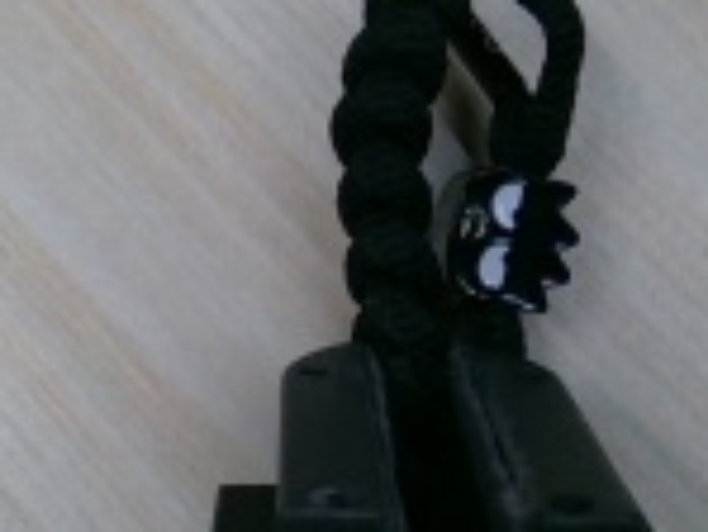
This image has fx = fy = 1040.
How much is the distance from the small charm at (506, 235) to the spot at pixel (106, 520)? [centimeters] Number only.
5.7
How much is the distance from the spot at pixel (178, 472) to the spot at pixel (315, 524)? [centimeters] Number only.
4.8
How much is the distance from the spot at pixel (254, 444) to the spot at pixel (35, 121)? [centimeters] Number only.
4.6
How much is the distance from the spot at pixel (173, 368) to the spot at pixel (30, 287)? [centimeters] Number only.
1.9
